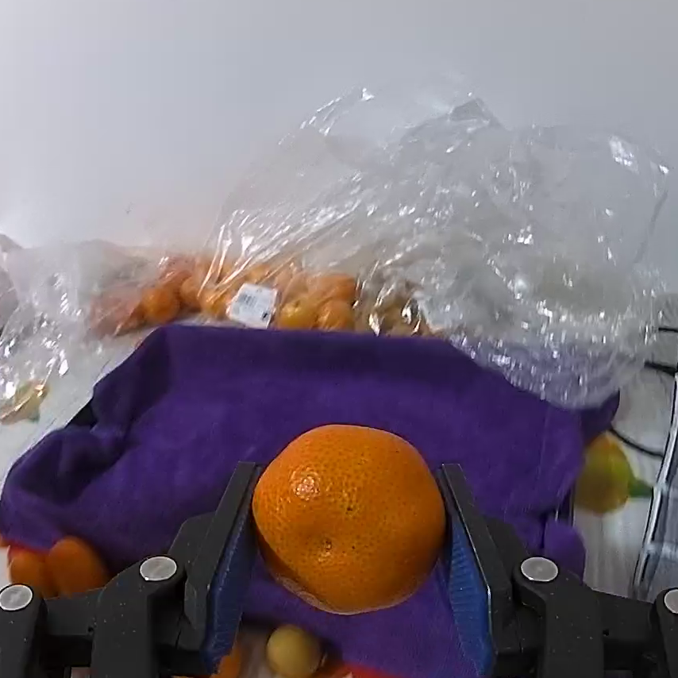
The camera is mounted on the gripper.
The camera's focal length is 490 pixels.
measured distance the small orange at pixel column 76, row 568 to the larger orange at pixel column 349, row 511 (inches):
8
the purple towel at pixel column 200, row 400 depth (inches):
15
